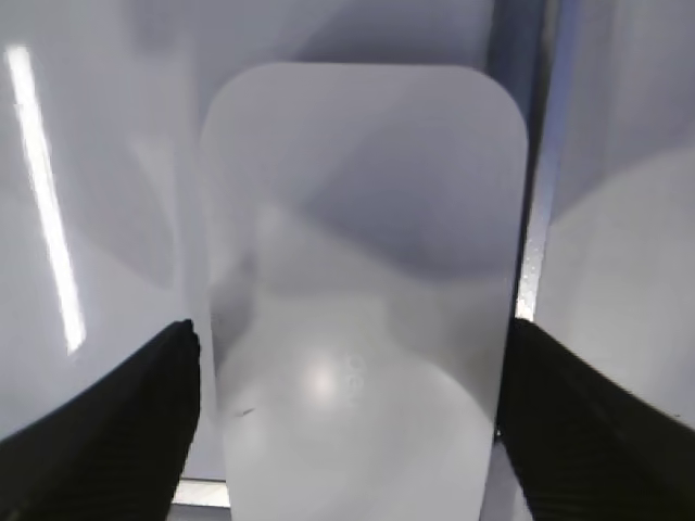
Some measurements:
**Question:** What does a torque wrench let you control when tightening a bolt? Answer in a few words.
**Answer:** How tightly it is turned

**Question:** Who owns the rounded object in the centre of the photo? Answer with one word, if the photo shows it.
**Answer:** I can't tell who owns it from the photo.

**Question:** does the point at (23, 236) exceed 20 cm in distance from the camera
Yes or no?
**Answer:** No

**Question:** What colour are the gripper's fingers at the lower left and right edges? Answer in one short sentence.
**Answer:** The gripper's fingers are black.

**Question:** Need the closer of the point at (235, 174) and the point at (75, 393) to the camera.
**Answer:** The point at (235, 174)

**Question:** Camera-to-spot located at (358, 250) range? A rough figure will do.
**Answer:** About 10 cm

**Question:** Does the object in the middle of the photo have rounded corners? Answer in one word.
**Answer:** Yes

